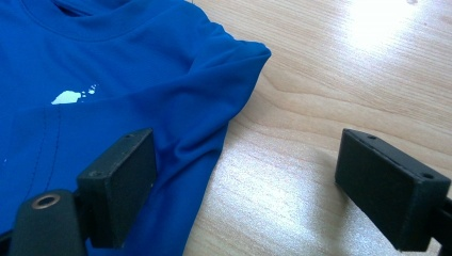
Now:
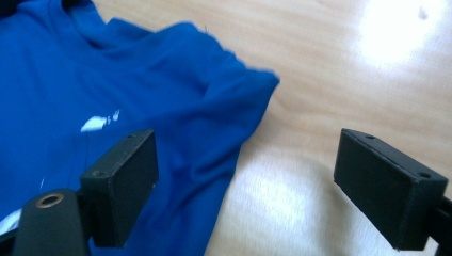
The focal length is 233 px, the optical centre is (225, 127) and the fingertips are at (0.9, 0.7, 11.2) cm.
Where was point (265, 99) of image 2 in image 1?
[255, 75]
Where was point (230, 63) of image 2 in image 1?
[218, 36]
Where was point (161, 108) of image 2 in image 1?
[142, 83]
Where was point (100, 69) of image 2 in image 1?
[73, 40]
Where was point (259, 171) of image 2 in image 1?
[246, 151]
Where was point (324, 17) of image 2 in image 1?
out of view
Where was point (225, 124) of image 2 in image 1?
[211, 100]
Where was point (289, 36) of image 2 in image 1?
[279, 15]
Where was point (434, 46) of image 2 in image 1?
[421, 30]
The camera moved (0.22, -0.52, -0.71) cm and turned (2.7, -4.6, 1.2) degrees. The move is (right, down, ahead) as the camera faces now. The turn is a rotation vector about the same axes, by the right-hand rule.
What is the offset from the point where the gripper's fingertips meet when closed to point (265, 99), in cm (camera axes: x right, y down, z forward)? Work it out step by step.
In image 1: (255, 75)
Lens distortion: small
Corrected for the turn = (255, 75) rotated by (-2.7, 4.6, -1.2) degrees = (273, 85)
Disparity in y = 85 − 99 = -14 px
Pixels from centre = 85 − 127 = -42 px
Depth = (focal length × move down − pixels from centre × move ahead) ÷ disparity = (233 × (-0.52) − (-42) × (-0.71)) ÷ (-14) = (-121.16 − 29.82) ÷ (-14) = -150.98 ÷ (-14) = 10.8 cm
Right of the camera = (x − centre x) × depth ÷ focal length = (265 − 225) × 10.8 ÷ 233 = 1.9 cm
Down from the camera = (y − centre y) × depth ÷ focal length = (99 − 127) × 10.8 ÷ 233 = -1.3 cm
Offset = (right, down, depth) − fingertips = (1.9, -1.3, 10.8) − (0.9, 0.7, 11.2) = (1.0, -2.0, -0.4) cm
Between the fingers? no
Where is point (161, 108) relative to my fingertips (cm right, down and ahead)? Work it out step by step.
In image 1: (142, 83)
Lens distortion: small
Corrected for the turn = (142, 83) rotated by (-2.7, 4.6, -1.2) degrees = (162, 97)
Disparity in y = 97 − 108 = -11 px
Pixels from centre = 97 − 127 = -30 px
Depth = (focal length × move down − pixels from centre × move ahead) ÷ disparity = (233 × (-0.52) − (-30) × (-0.71)) ÷ (-11) = (-121.16 − 21.3) ÷ (-11) = -142.46 ÷ (-11) = 13.0 cm
Right of the camera = (x − centre x) × depth ÷ focal length = (161 − 225) × 13.0 ÷ 233 = -3.6 cm
Down from the camera = (y − centre y) × depth ÷ focal length = (108 − 127) × 13.0 ÷ 233 = -1.1 cm
Offset = (right, down, depth) − fingertips = (-3.6, -1.1, 13.0) − (0.9, 0.7, 11.2) = (-4.5, -1.8, 1.8) cm
Between the fingers? no
